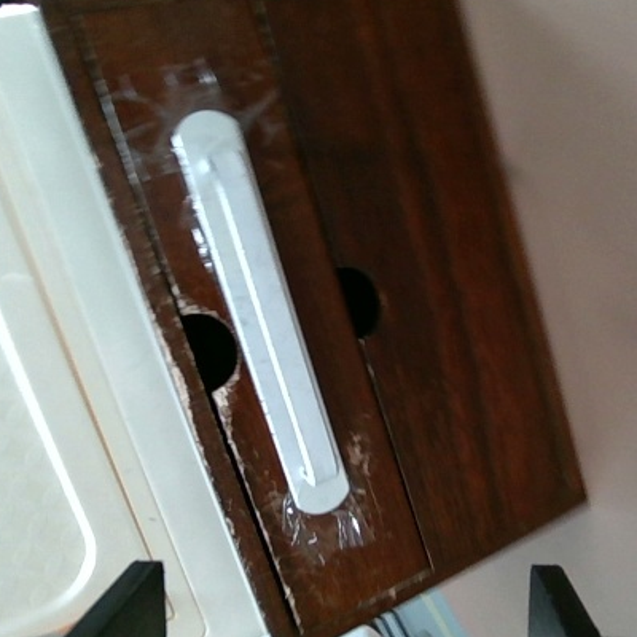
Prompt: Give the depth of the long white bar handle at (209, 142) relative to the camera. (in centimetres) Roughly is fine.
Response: 29

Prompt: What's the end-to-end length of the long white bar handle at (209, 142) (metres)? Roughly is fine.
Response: 0.21

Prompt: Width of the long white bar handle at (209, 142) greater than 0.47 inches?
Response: yep

